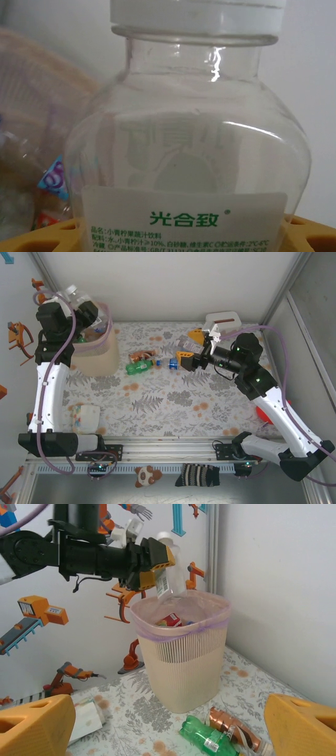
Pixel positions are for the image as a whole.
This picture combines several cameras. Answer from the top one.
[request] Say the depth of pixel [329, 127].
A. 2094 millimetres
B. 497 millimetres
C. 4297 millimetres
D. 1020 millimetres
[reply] B.
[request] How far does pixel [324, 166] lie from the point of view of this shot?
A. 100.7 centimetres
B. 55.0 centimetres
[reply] B.
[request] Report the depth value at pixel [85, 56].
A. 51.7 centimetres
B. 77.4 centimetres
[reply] A.
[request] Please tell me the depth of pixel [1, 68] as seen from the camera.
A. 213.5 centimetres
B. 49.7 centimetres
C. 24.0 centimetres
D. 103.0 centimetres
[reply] C.
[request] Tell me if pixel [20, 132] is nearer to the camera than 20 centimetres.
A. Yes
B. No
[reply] B.
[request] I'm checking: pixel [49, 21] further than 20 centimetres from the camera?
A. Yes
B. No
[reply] A.
